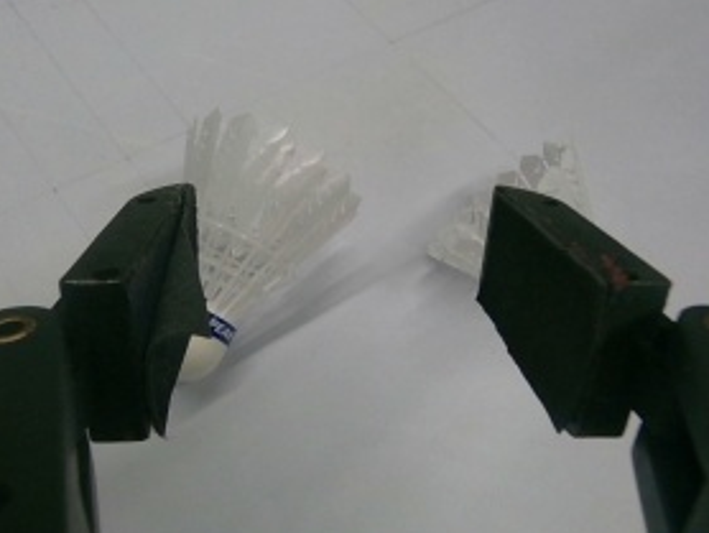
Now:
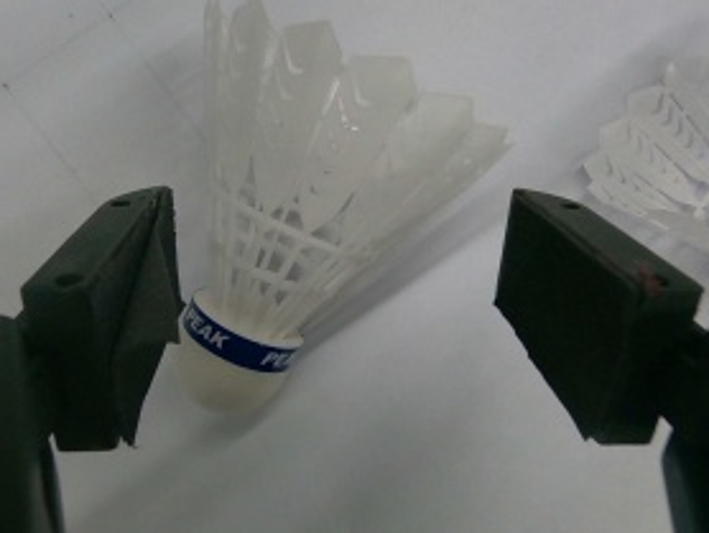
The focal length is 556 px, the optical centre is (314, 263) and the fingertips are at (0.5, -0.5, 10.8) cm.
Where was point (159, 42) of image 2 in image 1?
[155, 172]
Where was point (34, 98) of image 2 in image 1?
[72, 197]
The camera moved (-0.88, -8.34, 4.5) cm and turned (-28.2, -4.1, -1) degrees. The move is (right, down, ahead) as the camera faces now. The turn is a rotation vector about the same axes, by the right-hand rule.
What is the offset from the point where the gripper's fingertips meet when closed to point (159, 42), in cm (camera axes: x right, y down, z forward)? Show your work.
In image 1: (155, 172)
Lens distortion: small
Without the rotation = (155, 172) rotated by (28.2, 4.1, 1) degrees = (170, -161)
Parallax in y = -161 - 42 = -203 px
Pixels from centre = -161 - 263 = -424 px
Depth = (focal length * move down - pixels from centre * move ahead) / parallax = (556 * (-8.34) - (-424) * 4.5) / (-203) = (-4637.04 - (-1908)) / (-203) = -2729.04 / (-203) = 13.4 cm
Right of the camera = (x - centre x) * depth / focal length = (159 - 314) * 13.4 / 556 = -3.7 cm
Down from the camera = (y - centre y) * depth / focal length = (42 - 263) * 13.4 / 556 = -5.3 cm
Offset = (right, down, depth) - fingertips = (-3.7, -5.3, 13.4) - (0.5, -0.5, 10.8) = (-4.2, -4.8, 2.6) cm
Would the fingertips close on that exact spot? no
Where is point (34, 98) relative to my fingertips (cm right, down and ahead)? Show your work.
In image 1: (72, 197)
Lens distortion: small
Without the rotation = (72, 197) rotated by (28.2, 4.1, 1) degrees = (78, -123)
Parallax in y = -123 - 98 = -221 px
Pixels from centre = -123 - 263 = -386 px
Depth = (focal length * move down - pixels from centre * move ahead) / parallax = (556 * (-8.34) - (-386) * 4.5) / (-221) = (-4637.04 - (-1737)) / (-221) = -2900.04 / (-221) = 13.1 cm
Right of the camera = (x - centre x) * depth / focal length = (34 - 314) * 13.1 / 556 = -6.6 cm
Down from the camera = (y - centre y) * depth / focal length = (98 - 263) * 13.1 / 556 = -3.9 cm
Offset = (right, down, depth) - fingertips = (-6.6, -3.9, 13.1) - (0.5, -0.5, 10.8) = (-7.1, -3.4, 2.3) cm
Would the fingertips close on that exact spot? no
